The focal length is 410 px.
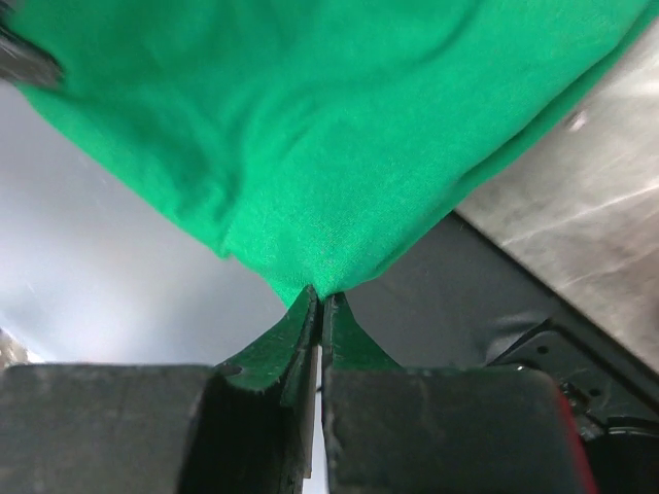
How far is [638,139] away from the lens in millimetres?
192

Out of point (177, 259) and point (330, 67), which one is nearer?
point (330, 67)

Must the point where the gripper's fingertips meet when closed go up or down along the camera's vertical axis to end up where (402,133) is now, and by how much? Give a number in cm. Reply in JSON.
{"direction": "up", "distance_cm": 6.8}

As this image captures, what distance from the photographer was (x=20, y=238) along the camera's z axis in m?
0.434

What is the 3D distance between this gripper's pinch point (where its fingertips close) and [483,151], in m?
0.095

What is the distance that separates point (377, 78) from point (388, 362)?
0.144 m

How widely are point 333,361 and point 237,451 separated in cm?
3.8

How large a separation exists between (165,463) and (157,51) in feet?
0.678

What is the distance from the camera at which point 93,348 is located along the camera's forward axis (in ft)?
1.529

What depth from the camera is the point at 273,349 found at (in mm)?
88

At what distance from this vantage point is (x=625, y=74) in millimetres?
184

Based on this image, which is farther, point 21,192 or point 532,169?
point 21,192

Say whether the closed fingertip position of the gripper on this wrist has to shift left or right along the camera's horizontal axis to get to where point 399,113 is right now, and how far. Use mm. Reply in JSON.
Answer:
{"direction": "right", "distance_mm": 33}

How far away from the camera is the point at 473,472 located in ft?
0.094

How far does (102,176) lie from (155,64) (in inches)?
7.74

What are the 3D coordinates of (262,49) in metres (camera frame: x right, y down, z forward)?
(-0.037, -0.094, 0.195)

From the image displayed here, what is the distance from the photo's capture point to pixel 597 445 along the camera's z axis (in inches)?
9.33

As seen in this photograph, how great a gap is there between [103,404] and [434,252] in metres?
0.236

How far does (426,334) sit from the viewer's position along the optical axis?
281 mm

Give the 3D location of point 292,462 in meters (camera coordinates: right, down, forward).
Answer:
(-0.008, 0.037, 0.068)

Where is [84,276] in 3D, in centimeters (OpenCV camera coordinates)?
(-26.1, 3.3, 41.5)

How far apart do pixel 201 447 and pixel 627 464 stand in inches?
10.61

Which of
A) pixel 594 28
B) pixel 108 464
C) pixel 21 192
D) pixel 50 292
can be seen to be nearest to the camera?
pixel 108 464

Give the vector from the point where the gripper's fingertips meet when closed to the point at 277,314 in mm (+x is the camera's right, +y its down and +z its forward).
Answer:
(-44, 39, 185)

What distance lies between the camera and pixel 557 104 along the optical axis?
18.7cm

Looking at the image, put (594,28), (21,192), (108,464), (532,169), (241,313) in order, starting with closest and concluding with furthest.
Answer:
(108,464)
(594,28)
(532,169)
(241,313)
(21,192)

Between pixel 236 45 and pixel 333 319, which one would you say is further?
pixel 236 45
